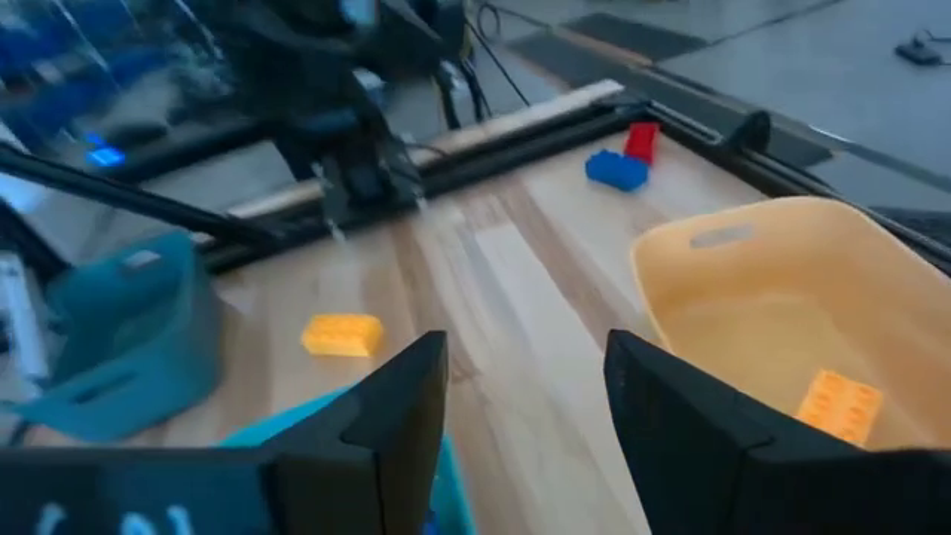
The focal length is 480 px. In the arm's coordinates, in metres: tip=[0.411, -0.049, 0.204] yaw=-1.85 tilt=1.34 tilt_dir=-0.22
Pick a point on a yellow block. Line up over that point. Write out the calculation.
Yellow block: pixel (840, 404)
Where the gripper would land: below the image
Gap right in the image: about 0.148 m
Gap up in the image: about 0.096 m
Image right, in the arm's axes = (cos(yaw), sin(yaw)) = (cos(-1.85), sin(-1.85)) = (-0.276, -0.961)
Image up, in the arm's axes = (-sin(yaw), cos(yaw)) = (0.961, -0.276)
Move = gap right * image right + gap up * image up = 0.148 * (-0.276, -0.961) + 0.096 * (0.961, -0.276) = (0.051, -0.169) m
New position = tip + move = (0.411, -0.049) + (0.051, -0.169) = (0.462, -0.218) m
Length of the move = sqrt(0.051^2 + (-0.169)^2) = 0.177 m
Already lined up (within 0.02 m)? 0.177 >= 0.02, so no
